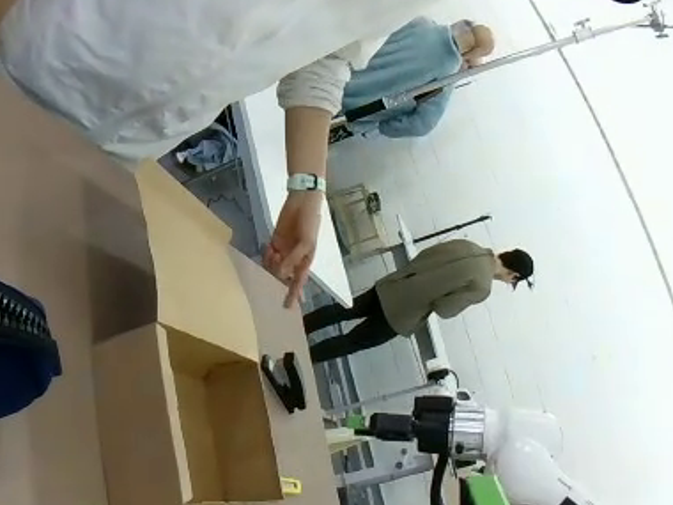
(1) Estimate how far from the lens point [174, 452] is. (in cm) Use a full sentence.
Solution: Point [174, 452] lies at roughly 55.3 centimetres from the camera.
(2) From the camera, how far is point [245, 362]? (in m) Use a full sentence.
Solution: Point [245, 362] appears at a camera distance of 0.807 metres.
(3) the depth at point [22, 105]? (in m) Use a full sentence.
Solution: Point [22, 105] appears at a camera distance of 0.629 metres.
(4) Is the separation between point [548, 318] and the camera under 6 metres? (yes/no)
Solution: yes
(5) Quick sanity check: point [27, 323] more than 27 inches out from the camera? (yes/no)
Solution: no
